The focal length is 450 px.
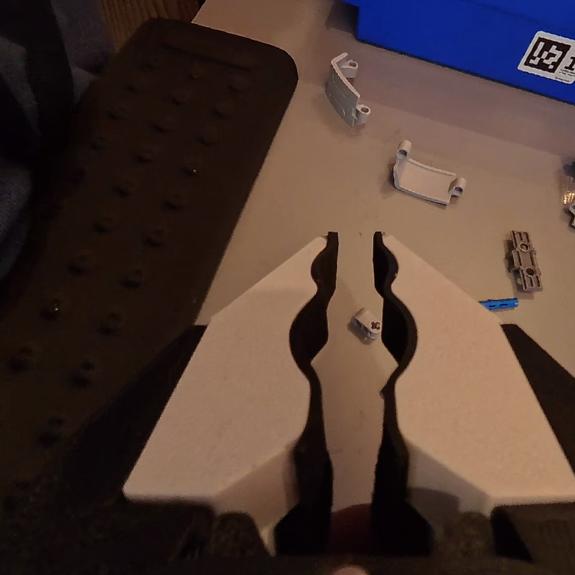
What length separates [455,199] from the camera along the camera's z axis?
0.856 ft

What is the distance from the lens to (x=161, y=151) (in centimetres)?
24.0

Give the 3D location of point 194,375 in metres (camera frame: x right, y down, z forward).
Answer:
(-0.016, 0.016, 0.086)

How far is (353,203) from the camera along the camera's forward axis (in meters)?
0.26

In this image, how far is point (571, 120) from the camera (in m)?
0.30

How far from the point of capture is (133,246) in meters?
0.21

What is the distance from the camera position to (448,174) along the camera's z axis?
265mm

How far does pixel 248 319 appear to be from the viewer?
0.10 m

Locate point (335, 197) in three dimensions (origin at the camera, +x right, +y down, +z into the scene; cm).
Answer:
(2.9, -5.2, 25.8)

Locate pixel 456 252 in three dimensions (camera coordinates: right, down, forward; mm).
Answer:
(96, -20, 245)

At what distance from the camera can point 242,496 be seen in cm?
6.6

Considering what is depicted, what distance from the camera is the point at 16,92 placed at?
193mm
